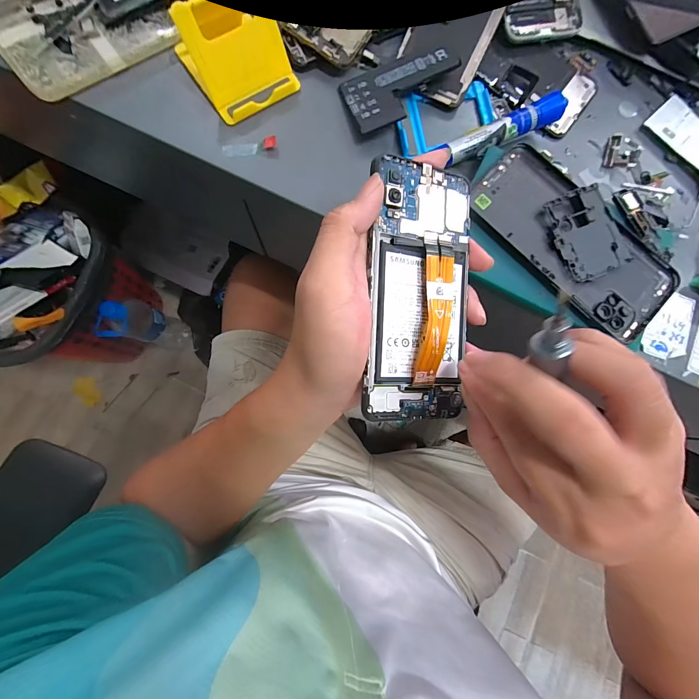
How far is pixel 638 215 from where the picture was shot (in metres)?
0.261

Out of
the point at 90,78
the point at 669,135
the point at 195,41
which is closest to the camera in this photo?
the point at 195,41

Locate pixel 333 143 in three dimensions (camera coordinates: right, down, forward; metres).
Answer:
(-0.014, -0.173, 0.279)

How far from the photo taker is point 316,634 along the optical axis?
0.230 m

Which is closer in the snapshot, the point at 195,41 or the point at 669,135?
the point at 195,41

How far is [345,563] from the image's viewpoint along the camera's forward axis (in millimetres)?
311

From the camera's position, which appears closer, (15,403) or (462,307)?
(462,307)

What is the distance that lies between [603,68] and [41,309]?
87.5 cm

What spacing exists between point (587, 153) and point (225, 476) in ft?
1.328

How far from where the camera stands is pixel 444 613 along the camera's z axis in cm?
31.4

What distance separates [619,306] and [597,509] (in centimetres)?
17.1

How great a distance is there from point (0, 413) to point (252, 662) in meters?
1.126

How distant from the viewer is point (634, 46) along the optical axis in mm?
298

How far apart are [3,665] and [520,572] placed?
3.608 ft

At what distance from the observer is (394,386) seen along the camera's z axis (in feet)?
0.661

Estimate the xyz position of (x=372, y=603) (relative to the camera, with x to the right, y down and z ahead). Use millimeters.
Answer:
(20, 225, 292)

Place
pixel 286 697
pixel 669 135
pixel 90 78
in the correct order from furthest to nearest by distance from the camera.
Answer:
1. pixel 669 135
2. pixel 90 78
3. pixel 286 697

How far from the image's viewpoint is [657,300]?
24.8 cm

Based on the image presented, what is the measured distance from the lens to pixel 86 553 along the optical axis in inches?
8.45

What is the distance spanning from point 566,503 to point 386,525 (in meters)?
0.269

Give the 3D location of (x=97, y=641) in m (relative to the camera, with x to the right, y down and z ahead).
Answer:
(-0.123, 0.142, 0.162)

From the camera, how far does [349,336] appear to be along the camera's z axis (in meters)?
0.172

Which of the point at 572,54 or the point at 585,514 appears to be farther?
the point at 572,54
